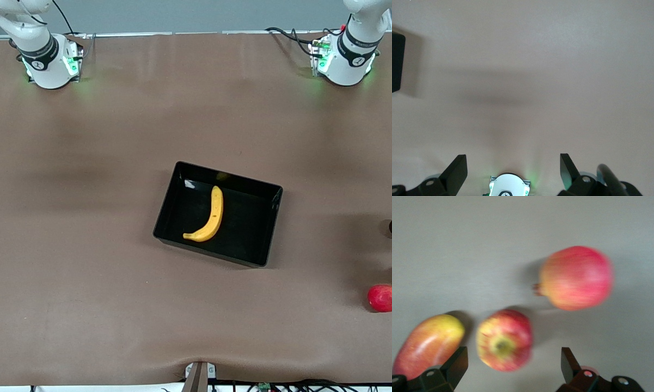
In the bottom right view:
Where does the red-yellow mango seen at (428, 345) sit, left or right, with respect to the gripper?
Left.
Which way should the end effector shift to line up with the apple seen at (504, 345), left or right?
Left.
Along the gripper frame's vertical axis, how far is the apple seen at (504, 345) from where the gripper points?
Up: 7 mm.
